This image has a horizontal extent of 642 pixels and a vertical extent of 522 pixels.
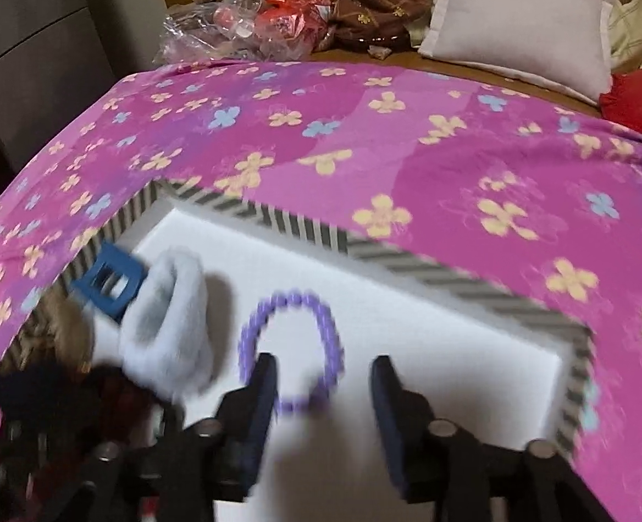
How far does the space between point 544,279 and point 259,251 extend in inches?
7.84

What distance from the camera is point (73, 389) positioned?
0.390ft

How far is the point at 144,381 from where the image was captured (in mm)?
144

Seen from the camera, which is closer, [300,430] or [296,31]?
[300,430]

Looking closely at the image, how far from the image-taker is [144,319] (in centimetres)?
15.4

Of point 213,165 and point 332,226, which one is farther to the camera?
point 213,165

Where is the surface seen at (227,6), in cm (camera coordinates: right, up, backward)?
(-23.8, 65.9, -66.1)

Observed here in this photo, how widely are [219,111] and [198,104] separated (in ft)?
0.24

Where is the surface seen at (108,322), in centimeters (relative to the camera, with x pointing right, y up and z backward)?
(-16.0, -4.4, -21.3)

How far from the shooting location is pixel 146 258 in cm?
24.7

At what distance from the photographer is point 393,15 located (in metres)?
0.54

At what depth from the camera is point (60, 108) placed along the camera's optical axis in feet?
2.91

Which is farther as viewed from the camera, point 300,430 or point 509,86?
point 509,86

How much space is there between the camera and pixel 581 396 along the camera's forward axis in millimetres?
110

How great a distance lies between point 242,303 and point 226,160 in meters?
0.18

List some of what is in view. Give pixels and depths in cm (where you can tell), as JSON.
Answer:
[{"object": "white pillow", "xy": [517, 39], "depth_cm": 45.6}, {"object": "purple bead bracelet", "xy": [292, 341]}, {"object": "pink flowered bedspread", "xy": [473, 165], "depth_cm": 25.9}]

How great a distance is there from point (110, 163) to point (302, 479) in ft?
1.48

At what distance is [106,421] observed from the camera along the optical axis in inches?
5.70
